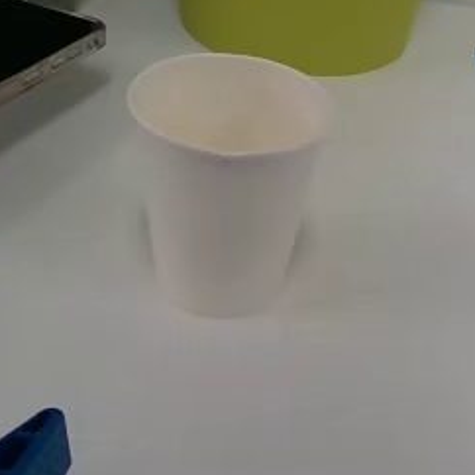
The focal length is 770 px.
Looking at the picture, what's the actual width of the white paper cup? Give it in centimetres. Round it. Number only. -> 6
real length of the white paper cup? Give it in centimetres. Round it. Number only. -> 10
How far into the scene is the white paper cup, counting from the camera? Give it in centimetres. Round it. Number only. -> 25
